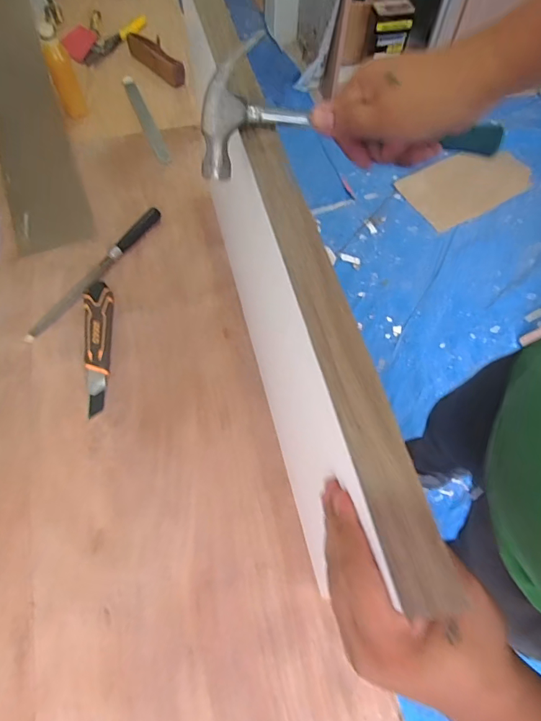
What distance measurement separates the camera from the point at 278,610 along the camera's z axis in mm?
535

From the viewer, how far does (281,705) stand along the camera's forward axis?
19.13 inches

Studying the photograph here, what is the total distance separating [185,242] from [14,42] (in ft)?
2.41

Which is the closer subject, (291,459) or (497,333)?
(291,459)

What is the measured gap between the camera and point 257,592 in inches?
21.36

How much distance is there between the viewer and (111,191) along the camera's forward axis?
0.86 meters

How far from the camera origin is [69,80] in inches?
36.24

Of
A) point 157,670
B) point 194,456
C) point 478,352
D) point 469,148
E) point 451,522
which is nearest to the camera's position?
point 469,148

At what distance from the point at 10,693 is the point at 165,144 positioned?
3.088 feet

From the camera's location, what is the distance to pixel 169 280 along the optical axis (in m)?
0.77

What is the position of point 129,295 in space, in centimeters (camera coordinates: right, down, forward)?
(-23.7, -10.9, 73.3)

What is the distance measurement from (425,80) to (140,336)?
0.53 meters

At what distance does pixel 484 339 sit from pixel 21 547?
1.37 metres

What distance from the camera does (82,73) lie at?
41.88 inches

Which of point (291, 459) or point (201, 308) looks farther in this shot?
point (201, 308)

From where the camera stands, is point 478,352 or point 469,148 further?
point 478,352

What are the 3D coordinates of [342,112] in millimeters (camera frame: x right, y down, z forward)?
(53, -183, 323)

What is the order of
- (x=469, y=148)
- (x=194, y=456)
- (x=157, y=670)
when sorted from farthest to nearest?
(x=194, y=456) > (x=157, y=670) > (x=469, y=148)

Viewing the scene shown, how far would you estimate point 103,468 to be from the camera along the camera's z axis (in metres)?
0.61

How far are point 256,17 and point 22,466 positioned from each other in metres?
2.64

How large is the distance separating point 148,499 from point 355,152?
0.48 meters

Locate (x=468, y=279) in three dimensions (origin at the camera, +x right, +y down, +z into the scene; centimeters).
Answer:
(69.4, -28.4, 152.7)

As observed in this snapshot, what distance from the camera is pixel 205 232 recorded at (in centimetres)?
82.7
